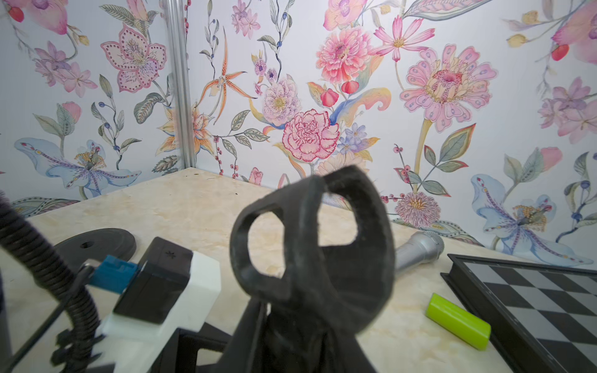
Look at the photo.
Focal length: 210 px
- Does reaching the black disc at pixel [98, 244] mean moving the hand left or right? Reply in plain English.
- The lateral correction needed for the black disc at pixel [98, 244] is to the left.
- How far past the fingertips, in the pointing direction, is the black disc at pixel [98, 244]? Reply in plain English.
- The approach depth from the fingertips to the black disc at pixel [98, 244] is about 18.5cm.
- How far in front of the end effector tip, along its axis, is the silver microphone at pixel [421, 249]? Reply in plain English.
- The fingertips would come level with the silver microphone at pixel [421, 249] after a forward move of 20.4cm.
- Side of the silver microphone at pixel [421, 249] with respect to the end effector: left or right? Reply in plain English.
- In this image, the silver microphone at pixel [421, 249] sits on the gripper's right.
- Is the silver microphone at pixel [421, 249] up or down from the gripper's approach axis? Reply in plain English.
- To aim directly at the silver microphone at pixel [421, 249], the end effector must shift, in its own frame, down.
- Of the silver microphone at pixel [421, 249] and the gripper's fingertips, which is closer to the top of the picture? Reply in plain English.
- The silver microphone at pixel [421, 249] is nearer the top of the picture than the gripper's fingertips.
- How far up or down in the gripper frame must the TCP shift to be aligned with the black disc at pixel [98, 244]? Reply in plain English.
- In the tool frame, the vertical correction needed to align with the black disc at pixel [98, 244] is 14.4cm down.
